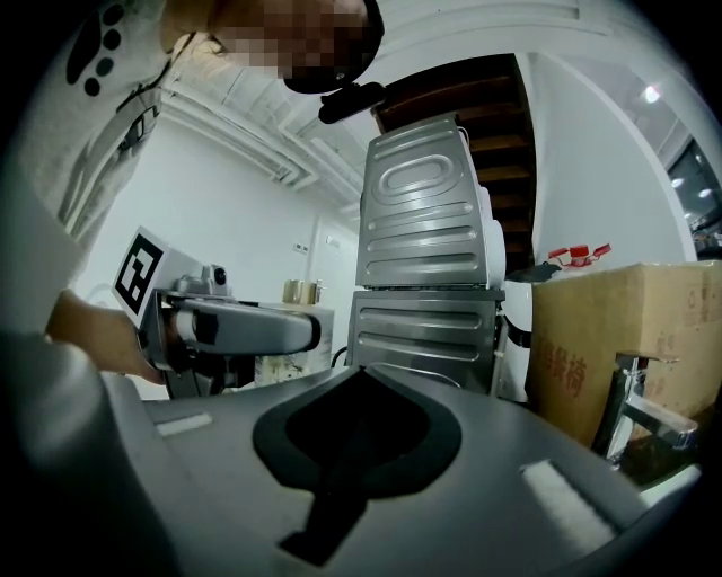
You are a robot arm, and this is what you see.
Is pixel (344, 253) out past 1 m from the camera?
yes
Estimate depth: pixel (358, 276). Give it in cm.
65.5
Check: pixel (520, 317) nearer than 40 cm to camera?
no
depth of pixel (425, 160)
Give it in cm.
57.1
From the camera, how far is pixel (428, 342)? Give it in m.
0.486
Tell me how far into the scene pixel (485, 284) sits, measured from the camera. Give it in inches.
16.8
